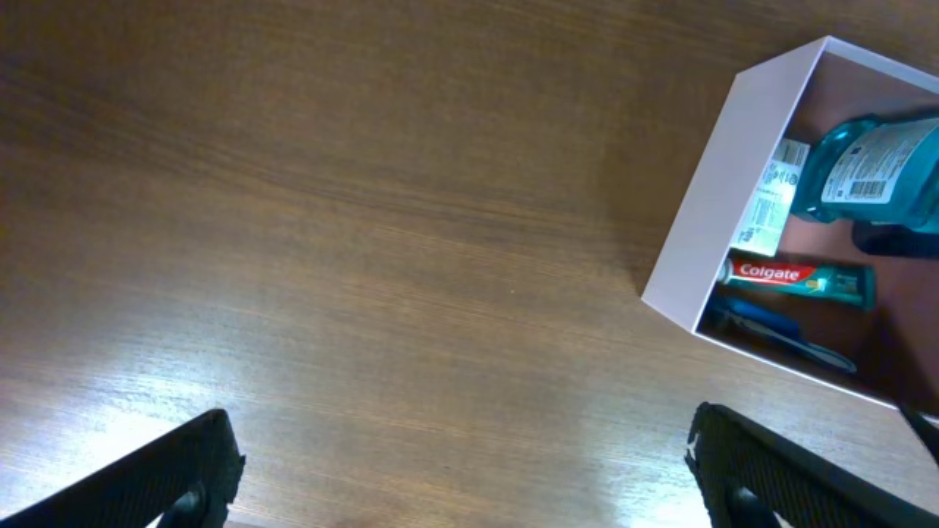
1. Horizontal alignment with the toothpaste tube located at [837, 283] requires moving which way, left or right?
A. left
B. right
B.
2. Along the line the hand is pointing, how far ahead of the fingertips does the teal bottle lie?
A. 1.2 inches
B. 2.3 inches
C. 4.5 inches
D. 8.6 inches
D.
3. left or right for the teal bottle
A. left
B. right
B.
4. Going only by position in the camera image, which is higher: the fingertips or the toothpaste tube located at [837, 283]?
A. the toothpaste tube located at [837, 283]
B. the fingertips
A.
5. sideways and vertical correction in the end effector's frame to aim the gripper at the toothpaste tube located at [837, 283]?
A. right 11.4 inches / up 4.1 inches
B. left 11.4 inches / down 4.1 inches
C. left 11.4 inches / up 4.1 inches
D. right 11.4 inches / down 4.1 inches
D.
